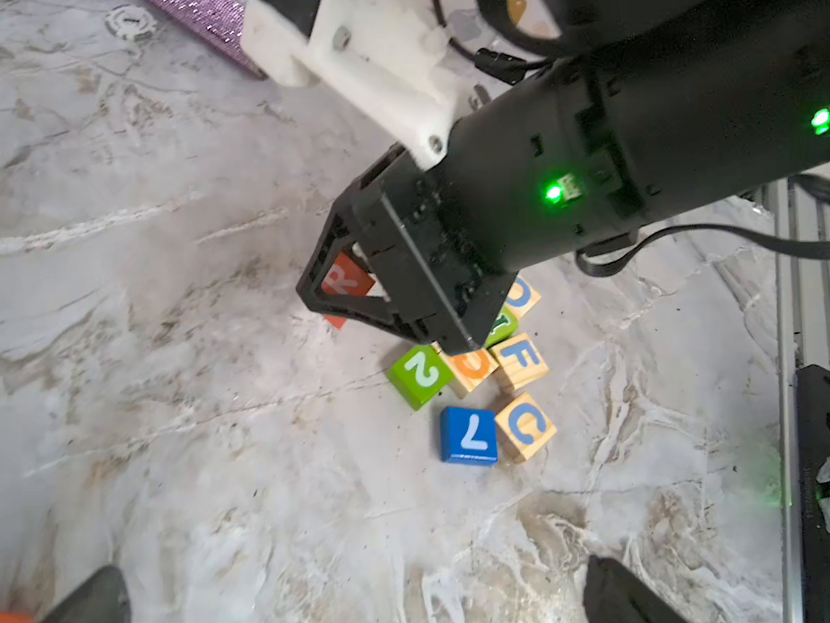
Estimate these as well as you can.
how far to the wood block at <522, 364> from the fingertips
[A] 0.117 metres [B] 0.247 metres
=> B
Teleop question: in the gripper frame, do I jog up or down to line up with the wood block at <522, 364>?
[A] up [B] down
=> B
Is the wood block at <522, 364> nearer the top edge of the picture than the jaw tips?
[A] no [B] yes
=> B
